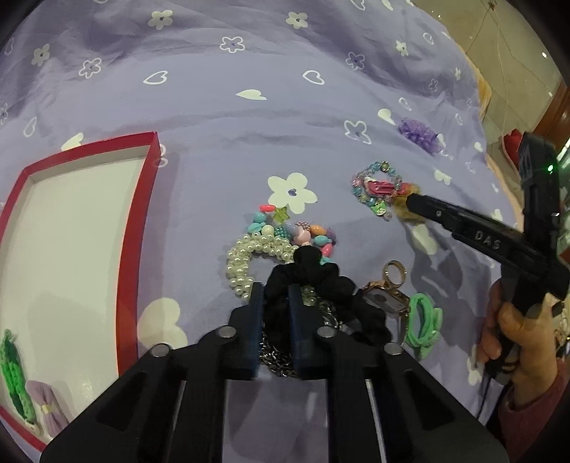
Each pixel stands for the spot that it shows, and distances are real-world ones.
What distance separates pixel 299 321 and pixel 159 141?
192 millimetres

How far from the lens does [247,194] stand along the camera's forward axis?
0.177m

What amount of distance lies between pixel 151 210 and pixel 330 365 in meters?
0.163

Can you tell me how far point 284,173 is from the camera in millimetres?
193

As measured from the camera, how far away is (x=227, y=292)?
0.448 feet

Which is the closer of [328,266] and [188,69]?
[328,266]

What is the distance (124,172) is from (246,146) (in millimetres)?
124

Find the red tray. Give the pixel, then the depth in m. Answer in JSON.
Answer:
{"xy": [143, 199], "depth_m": 0.144}

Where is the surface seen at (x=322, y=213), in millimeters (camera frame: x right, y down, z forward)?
(40, -18, 182)

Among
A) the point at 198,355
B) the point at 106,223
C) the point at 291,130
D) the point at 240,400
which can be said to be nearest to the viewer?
the point at 198,355

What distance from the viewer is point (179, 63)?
0.759 ft

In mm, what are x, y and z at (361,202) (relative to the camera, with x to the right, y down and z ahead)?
(82, -30, 197)

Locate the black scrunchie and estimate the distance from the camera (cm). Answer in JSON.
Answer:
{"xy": [314, 281], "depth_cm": 12.4}

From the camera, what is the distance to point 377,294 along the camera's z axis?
0.469 ft

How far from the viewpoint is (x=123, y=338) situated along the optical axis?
9.1 centimetres

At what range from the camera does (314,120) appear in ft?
0.780

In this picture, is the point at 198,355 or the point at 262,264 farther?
the point at 262,264

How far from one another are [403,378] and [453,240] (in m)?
0.234

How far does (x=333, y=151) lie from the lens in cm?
22.0
